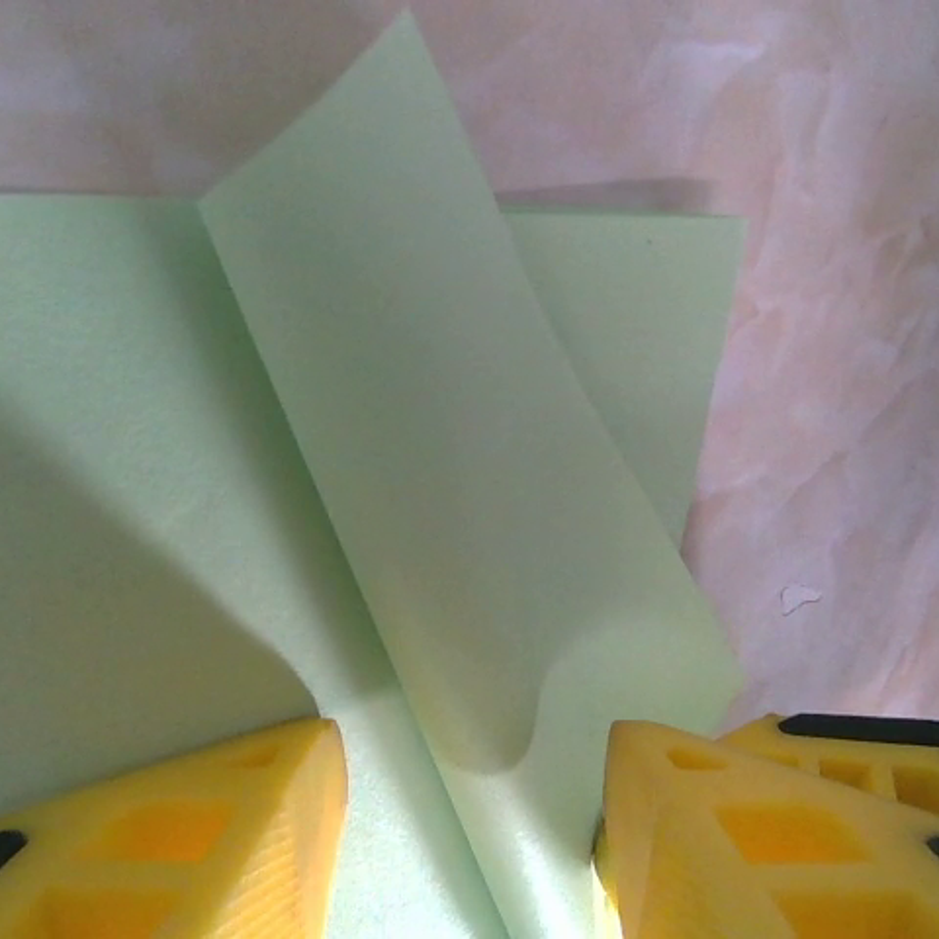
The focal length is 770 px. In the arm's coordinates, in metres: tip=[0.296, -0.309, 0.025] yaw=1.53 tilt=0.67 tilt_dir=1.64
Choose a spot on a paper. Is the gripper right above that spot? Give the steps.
Paper: at (536, 605)
Spot straight below the gripper: (429, 719)
Gap right in the image ≈ 0.018 m
Gap up in the image ≈ 0.011 m
Image right, in the arm's axes = (cos(yaw), sin(yaw)) = (cos(1.53), sin(1.53)) = (0.041, 0.999)
Image up, in the arm's axes = (-sin(yaw), cos(yaw)) = (-0.999, 0.041)
Move = gap right · image right + gap up · image up = 0.018 · (0.041, 0.999) + 0.011 · (-0.999, 0.041) = (-0.010, 0.018) m
New position = tip + move = (0.296, -0.309) + (-0.010, 0.018) = (0.286, -0.291) m
Length of the move = √((-0.010)² + 0.018²) = 0.021 m
Lined up (within 0.02 m)? 0.021 ≥ 0.02, so no
